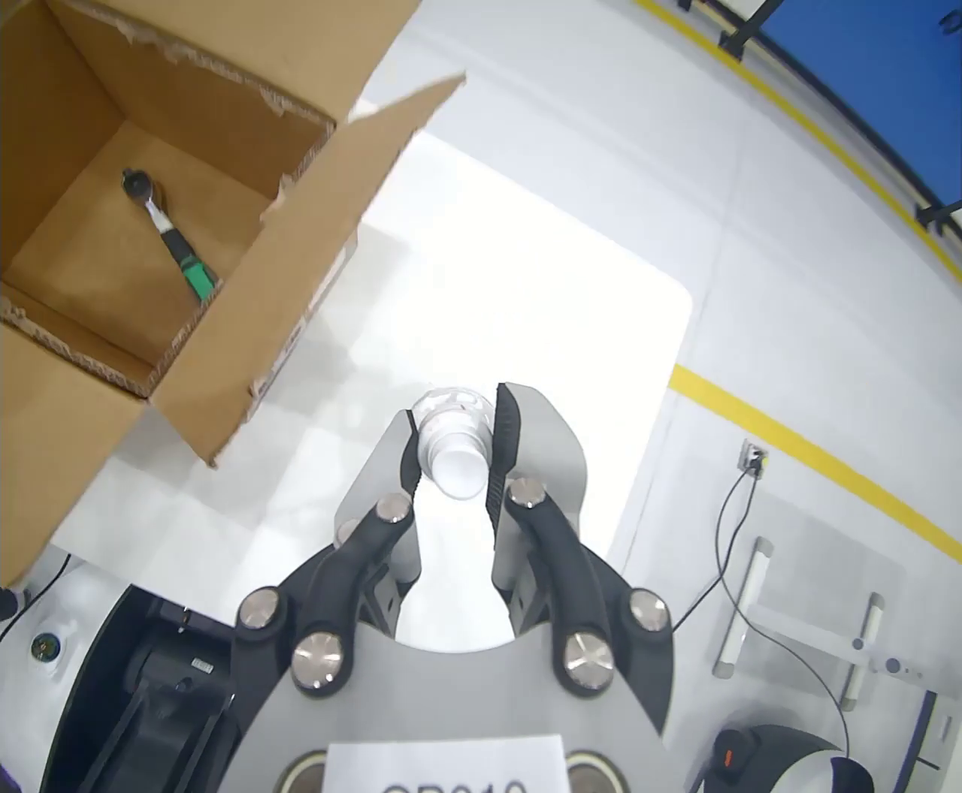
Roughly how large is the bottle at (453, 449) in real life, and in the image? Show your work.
True size ≈ 3.5 cm
Edge pixels: (453, 387), (453, 497)
Apparent size = 497 - 387 = 110 px
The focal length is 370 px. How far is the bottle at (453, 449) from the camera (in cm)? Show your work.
Depth = focal length * true size / apparent size = 370 * 3.5 / 110 = 11.8 cm
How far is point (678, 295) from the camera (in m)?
0.502
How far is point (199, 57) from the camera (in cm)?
24.2
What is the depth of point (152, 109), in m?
0.323
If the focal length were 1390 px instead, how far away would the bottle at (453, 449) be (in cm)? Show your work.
Depth = focal length * true size / apparent size = 1390 * 3.5 / 110 = 44.2 cm
